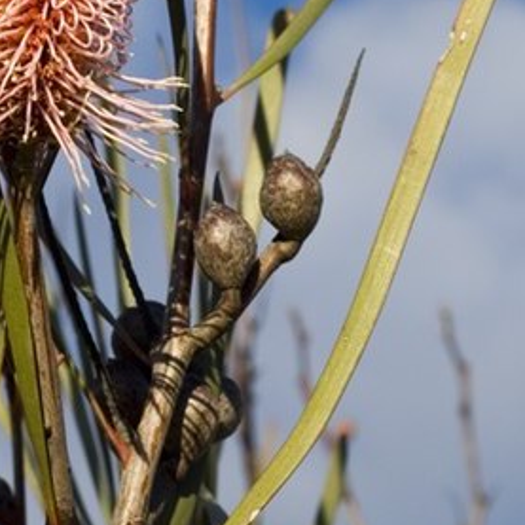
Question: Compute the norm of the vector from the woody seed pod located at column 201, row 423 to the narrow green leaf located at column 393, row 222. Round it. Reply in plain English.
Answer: As the crow flies, the woody seed pod located at column 201, row 423 to the narrow green leaf located at column 393, row 222 is 0.06 metres.

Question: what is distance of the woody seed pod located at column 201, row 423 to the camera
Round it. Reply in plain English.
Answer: Seen from the camera, the woody seed pod located at column 201, row 423 lies at a depth of 0.52 metres.

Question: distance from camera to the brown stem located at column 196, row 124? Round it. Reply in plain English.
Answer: The brown stem located at column 196, row 124 is at a depth of 0.53 metres.

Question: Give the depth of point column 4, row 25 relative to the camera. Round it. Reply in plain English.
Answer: Looking through the camera, point column 4, row 25 is about 0.49 metres away.

